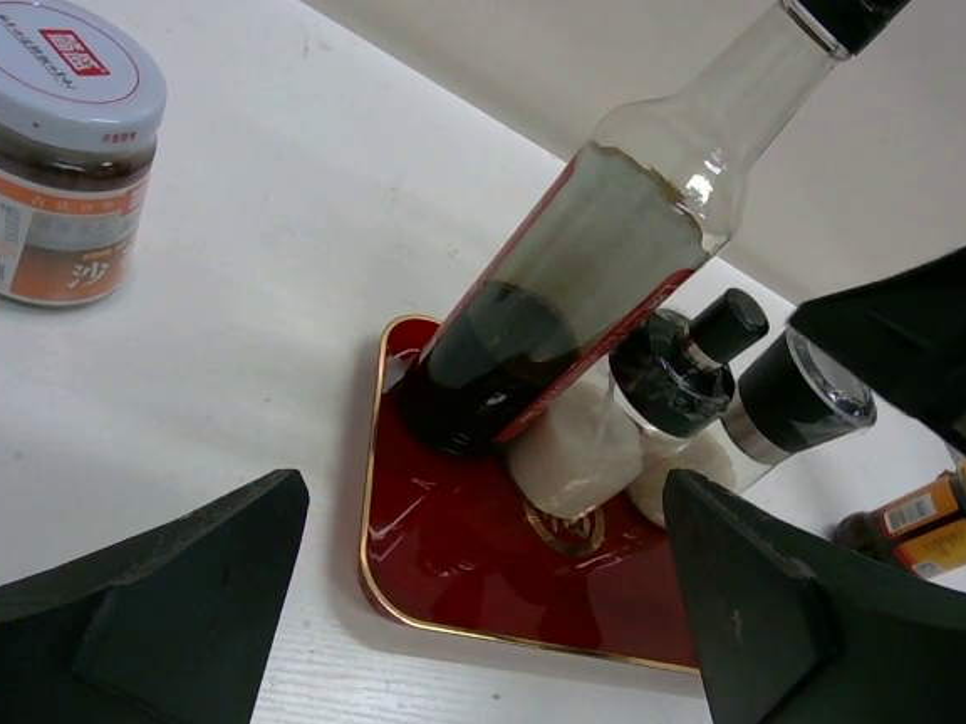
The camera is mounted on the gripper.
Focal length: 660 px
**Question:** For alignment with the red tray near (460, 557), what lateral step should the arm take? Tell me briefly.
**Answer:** 1.5 centimeters left, roughly.

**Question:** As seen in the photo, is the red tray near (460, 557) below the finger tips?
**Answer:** Yes.

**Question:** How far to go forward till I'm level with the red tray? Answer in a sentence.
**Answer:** The red tray is 5.8 centimeters ahead.

